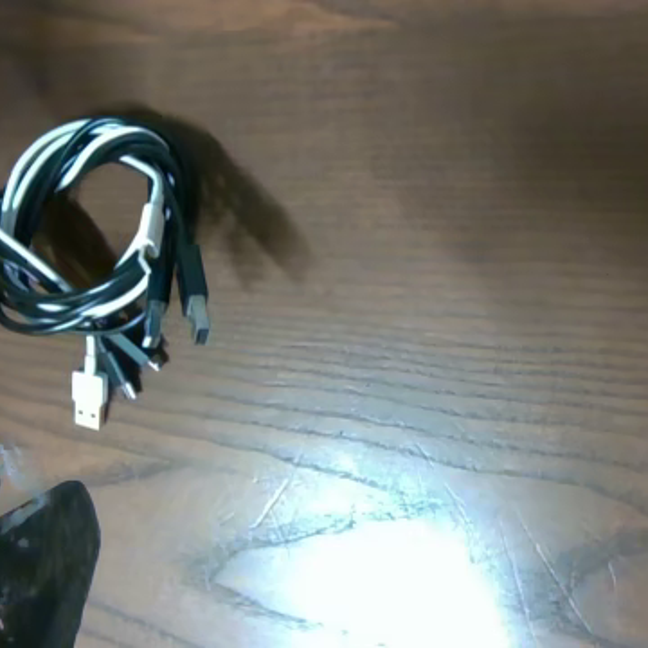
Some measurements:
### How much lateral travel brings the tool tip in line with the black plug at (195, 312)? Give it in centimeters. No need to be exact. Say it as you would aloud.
left: seven centimetres

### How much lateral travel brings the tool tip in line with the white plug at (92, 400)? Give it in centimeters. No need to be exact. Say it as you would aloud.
left: twelve centimetres

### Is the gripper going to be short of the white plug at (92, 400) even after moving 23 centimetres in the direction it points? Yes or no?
no

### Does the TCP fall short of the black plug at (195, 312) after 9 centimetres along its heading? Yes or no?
yes

